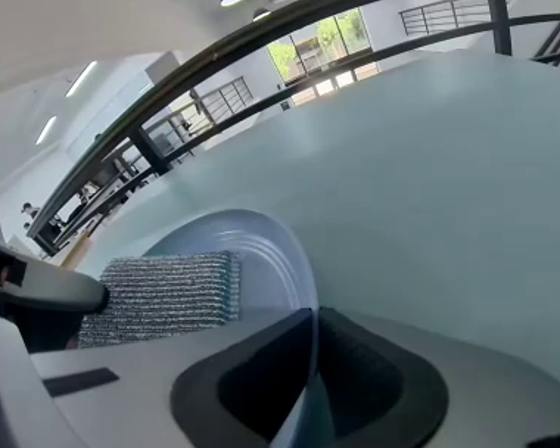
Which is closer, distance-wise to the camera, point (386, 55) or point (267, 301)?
point (267, 301)

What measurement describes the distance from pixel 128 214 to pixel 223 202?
0.455m

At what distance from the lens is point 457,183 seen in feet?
0.479

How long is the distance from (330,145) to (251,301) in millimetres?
237

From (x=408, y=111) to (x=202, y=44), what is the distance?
6.666 meters

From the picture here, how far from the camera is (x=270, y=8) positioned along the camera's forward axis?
4471 mm

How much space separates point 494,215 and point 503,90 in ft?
0.870

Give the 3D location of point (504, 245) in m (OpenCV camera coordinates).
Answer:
(0.137, 0.017, 0.097)

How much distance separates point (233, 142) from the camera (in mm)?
566

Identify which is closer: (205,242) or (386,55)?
(205,242)

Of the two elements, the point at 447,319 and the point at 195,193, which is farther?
the point at 195,193

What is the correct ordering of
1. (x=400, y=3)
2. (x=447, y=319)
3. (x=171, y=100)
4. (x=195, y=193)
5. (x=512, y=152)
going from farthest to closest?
(x=400, y=3) > (x=171, y=100) > (x=195, y=193) > (x=512, y=152) > (x=447, y=319)

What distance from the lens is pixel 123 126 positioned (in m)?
0.710

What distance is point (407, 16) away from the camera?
4056 millimetres

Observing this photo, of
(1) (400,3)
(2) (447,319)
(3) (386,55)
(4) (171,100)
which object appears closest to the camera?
(2) (447,319)

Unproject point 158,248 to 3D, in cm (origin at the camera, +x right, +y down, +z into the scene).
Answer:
(-13.2, 2.8, 23.4)

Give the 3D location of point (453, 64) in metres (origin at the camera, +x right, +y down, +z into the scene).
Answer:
(0.381, -0.359, 0.331)

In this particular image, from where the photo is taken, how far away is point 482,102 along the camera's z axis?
0.643ft

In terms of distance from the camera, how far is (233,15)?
458.4cm

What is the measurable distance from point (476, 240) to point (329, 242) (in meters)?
0.109

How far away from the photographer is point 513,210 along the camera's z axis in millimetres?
105

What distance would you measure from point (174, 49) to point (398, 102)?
5444mm

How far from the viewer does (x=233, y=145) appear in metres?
0.546
